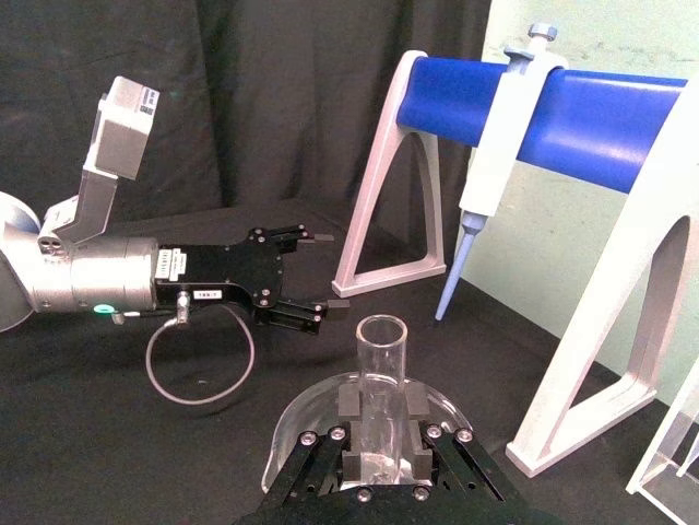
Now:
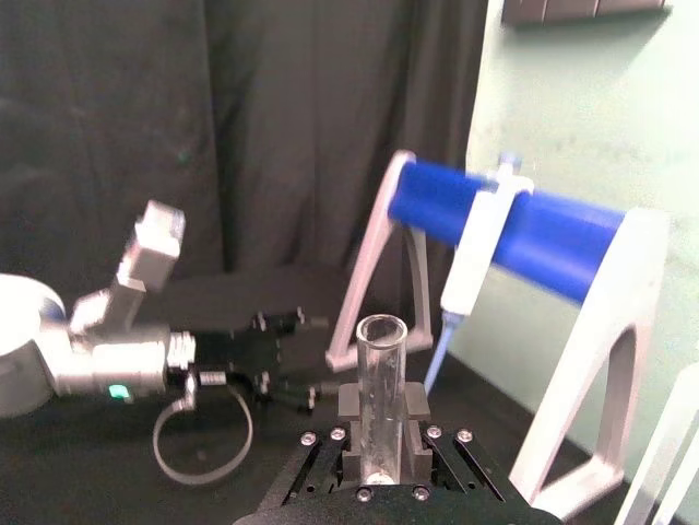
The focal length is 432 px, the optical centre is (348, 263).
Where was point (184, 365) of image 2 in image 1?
[173, 278]
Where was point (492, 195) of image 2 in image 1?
[520, 76]
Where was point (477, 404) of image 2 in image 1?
[495, 329]
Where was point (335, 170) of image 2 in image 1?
[337, 93]
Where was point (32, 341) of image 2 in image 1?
[0, 252]
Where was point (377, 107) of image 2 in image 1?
[381, 20]
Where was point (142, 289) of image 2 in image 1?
[114, 175]
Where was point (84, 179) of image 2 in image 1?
[62, 104]
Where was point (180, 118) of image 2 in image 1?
[163, 32]
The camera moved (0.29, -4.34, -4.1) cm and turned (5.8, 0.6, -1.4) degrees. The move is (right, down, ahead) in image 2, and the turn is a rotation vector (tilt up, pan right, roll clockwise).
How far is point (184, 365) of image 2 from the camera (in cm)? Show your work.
Same point in image 1: (173, 278)
Lens distortion: small
Corrected for the turn = (173, 278) rotated by (-5.8, -0.6, 1.4) degrees = (165, 318)
Shift in y = 318 − 365 = -47 px
Pixels from centre = 318 − 263 = 55 px
Depth = (focal length × move down − pixels from centre × move ahead) / shift = (432 × (-4.34) − 55 × (-4.1)) / (-47) = (-1874.88 − (-225.5)) / (-47) = -1649.38 / (-47) = 35.1 cm
